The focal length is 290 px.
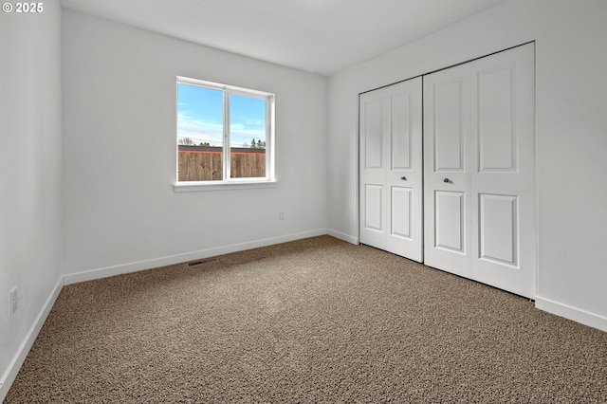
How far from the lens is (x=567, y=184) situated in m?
2.09

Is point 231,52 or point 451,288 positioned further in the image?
point 231,52

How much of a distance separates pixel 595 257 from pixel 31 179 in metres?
3.74

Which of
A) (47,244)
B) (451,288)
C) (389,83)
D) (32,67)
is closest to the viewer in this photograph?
(32,67)

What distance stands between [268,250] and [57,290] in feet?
6.94

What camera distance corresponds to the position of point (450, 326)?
6.44 ft

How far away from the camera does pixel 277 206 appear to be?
4.12 metres

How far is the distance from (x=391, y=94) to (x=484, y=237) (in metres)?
1.92

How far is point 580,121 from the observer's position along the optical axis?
2023mm

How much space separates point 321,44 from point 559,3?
6.83 feet

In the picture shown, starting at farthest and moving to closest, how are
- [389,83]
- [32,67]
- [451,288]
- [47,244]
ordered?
[389,83] → [451,288] → [47,244] → [32,67]

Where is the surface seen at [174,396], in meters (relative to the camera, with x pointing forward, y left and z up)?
(1.34, 0.60, -0.90)

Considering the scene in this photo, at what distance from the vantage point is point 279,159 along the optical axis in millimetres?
4105

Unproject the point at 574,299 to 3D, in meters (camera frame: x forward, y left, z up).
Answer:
(2.08, -1.93, -0.69)

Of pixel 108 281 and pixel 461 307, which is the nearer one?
pixel 461 307

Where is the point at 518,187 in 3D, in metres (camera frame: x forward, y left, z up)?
(2.41, -1.78, 0.12)

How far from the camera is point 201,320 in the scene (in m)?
2.06

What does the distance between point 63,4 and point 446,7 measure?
3.33m

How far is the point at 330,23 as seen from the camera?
2.87m

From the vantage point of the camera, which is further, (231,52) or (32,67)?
(231,52)

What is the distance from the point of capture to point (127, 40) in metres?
2.89

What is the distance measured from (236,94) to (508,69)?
2.93m

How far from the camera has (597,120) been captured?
77.0 inches
